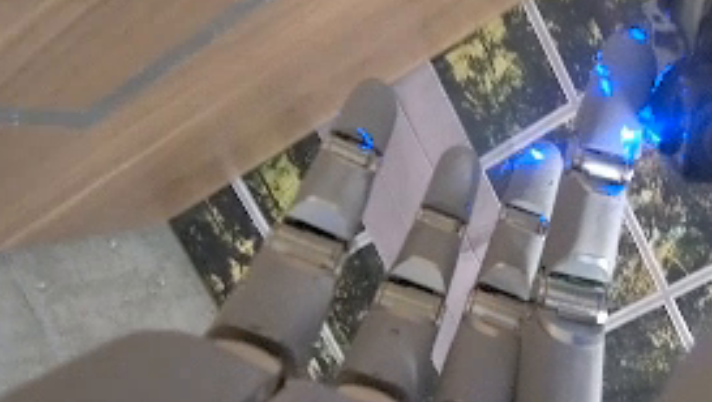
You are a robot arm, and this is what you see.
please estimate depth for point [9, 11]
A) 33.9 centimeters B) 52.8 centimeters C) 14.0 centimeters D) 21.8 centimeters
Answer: A
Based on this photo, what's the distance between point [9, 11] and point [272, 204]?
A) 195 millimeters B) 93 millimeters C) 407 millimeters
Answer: C
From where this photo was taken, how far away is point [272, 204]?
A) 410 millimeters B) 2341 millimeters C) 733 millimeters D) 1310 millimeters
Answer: C
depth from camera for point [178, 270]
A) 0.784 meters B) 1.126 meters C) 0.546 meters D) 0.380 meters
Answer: A
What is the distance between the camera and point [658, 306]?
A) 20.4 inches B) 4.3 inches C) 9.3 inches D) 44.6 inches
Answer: A
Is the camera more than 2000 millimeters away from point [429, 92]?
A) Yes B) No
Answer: B
